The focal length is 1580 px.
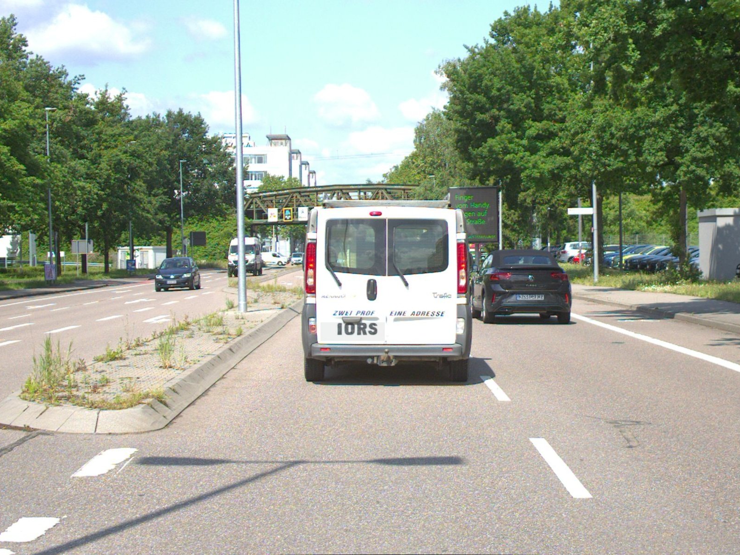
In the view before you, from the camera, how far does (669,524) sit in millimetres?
8833

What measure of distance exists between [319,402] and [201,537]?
6905 millimetres

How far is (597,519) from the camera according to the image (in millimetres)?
8962

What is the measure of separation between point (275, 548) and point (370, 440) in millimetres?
4477

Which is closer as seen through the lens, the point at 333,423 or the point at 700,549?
the point at 700,549

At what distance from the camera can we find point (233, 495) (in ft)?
32.0

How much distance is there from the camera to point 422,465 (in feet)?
36.7

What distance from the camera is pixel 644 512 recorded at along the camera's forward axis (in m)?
9.23

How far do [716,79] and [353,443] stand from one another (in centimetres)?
2435

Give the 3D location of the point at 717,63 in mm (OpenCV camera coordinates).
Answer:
(7561, -4630, 34369)

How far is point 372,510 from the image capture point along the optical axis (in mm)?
9251

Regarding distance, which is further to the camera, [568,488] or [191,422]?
[191,422]

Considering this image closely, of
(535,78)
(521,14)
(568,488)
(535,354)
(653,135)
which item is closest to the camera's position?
(568,488)

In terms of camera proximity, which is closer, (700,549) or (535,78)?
(700,549)

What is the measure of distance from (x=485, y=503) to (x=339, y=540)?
147 centimetres

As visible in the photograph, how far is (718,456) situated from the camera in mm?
11667

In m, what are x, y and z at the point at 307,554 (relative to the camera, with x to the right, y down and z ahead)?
(-0.32, 1.39, 7.99)

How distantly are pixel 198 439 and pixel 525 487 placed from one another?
333 centimetres

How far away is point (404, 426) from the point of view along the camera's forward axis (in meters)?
13.5

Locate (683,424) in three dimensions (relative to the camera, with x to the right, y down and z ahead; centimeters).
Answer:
(273, 127, 1376)

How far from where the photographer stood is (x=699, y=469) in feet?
36.1

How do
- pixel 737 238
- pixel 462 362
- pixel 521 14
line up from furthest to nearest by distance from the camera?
pixel 521 14, pixel 737 238, pixel 462 362

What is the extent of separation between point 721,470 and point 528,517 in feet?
8.03
